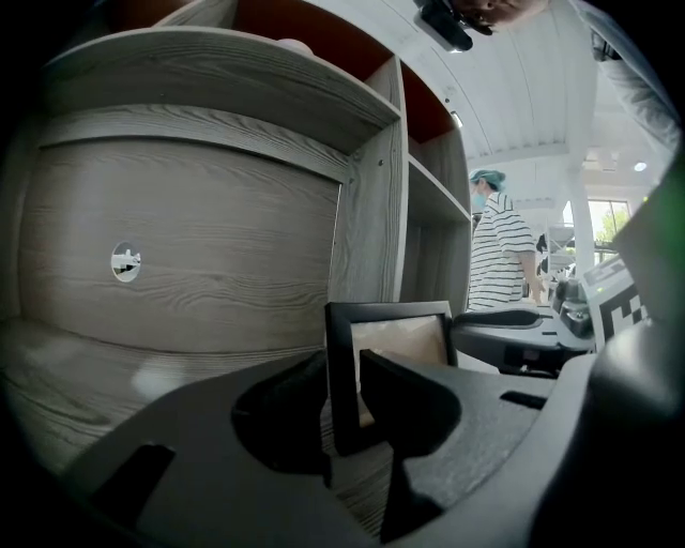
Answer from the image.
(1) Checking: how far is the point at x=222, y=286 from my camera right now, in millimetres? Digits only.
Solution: 181
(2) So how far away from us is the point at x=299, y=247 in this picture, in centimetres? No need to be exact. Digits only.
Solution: 24
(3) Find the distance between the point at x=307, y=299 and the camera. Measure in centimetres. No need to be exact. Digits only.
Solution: 25
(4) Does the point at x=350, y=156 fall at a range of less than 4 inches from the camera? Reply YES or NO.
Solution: NO
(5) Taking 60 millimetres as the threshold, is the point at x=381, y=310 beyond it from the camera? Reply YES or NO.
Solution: YES
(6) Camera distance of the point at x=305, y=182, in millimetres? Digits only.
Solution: 230
